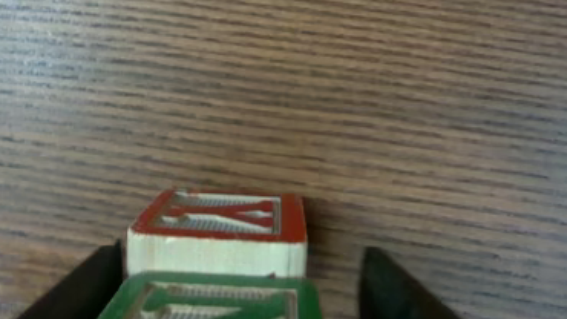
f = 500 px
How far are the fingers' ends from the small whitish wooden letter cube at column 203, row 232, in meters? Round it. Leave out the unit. 0.02
